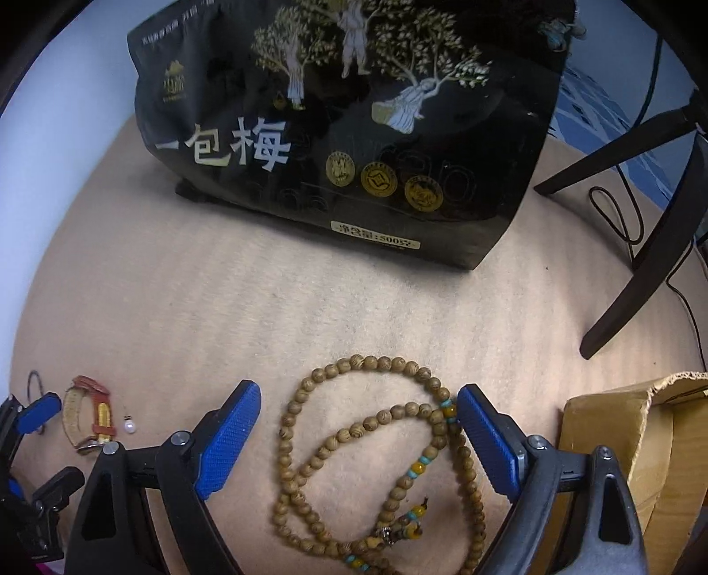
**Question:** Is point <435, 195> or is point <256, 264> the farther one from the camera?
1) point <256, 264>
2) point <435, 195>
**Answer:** 1

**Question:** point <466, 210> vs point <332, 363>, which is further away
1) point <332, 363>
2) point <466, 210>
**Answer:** 1

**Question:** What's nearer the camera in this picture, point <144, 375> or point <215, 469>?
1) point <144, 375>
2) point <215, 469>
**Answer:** 2

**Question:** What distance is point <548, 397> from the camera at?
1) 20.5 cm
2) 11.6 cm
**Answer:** 2

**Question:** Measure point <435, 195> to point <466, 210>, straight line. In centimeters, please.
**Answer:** 1.4 cm

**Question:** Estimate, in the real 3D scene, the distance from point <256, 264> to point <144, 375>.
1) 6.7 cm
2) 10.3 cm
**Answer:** 2

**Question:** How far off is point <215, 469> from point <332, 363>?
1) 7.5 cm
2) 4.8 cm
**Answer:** 1

